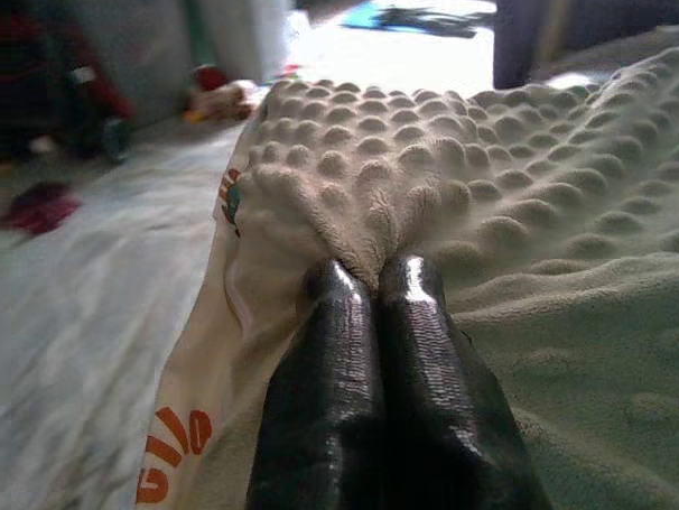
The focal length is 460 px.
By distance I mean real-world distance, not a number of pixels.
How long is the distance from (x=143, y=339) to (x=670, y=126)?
0.99 metres

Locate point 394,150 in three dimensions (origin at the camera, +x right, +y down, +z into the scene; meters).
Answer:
(0.017, -0.032, 0.141)

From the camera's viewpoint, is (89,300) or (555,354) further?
(89,300)

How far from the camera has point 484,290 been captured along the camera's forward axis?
10.7 cm

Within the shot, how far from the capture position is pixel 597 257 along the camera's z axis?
0.374 feet

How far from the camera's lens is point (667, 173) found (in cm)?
14.2

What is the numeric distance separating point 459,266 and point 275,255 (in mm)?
45

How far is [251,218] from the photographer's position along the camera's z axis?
123 millimetres

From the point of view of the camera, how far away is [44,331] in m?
1.00

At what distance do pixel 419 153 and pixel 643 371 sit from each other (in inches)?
3.07

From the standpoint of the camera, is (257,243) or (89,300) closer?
(257,243)

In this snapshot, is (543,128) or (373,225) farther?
(543,128)

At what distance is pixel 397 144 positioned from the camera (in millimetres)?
145

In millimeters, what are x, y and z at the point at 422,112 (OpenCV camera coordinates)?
(30, -50, 161)

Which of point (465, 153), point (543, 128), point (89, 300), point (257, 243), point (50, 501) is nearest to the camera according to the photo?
point (257, 243)

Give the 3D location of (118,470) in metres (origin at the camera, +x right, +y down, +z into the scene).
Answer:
(-0.386, 0.376, 0.791)

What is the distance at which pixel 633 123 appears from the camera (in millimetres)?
157

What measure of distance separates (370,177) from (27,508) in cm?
94.6

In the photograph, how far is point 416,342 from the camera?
6.7cm

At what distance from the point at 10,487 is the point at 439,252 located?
98.5 centimetres

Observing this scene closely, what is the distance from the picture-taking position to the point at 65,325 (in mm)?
1007

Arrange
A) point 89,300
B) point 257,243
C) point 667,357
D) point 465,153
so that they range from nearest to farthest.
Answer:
point 667,357, point 257,243, point 465,153, point 89,300

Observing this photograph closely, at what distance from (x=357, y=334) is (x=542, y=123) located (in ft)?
0.48
